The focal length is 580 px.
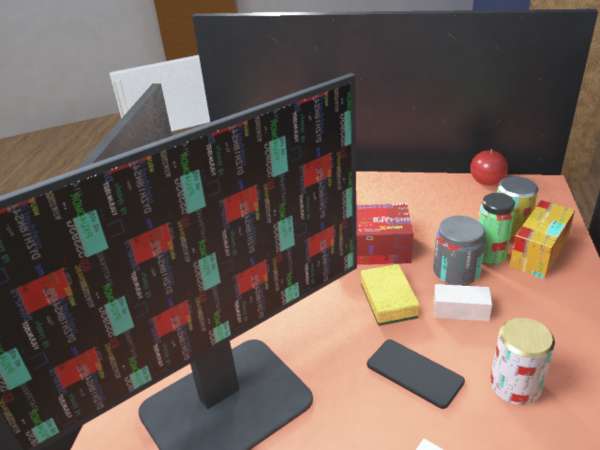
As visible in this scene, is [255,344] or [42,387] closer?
[42,387]

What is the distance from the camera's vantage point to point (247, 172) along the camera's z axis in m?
0.684

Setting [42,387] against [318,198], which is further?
[318,198]

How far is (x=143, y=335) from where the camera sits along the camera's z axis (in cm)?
69.9

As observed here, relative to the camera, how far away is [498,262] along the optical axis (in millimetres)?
1071

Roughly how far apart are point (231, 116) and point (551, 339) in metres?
0.522

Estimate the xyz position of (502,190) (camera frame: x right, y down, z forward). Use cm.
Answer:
(38.7, -6.5, 108.9)

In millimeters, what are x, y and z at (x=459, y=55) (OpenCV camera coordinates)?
(348, -369, 1249)

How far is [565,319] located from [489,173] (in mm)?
405

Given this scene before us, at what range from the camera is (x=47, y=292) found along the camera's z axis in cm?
59.7

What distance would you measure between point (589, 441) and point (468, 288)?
11.62 inches

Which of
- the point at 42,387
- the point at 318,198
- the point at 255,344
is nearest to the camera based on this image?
the point at 42,387

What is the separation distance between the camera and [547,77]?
1248mm

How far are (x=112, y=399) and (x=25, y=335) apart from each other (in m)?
0.159

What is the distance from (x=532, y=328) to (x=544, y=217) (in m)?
0.339

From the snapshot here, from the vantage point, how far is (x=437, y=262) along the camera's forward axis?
1039mm

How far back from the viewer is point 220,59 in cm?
133.5

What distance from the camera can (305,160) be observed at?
0.733 meters

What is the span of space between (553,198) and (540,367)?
578 millimetres

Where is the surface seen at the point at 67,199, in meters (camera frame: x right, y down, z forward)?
(-0.223, -0.025, 0.565)

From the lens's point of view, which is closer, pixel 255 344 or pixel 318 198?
pixel 318 198

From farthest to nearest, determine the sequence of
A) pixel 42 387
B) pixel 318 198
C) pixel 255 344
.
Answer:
pixel 255 344, pixel 318 198, pixel 42 387

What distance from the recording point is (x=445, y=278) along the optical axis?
1.037 metres
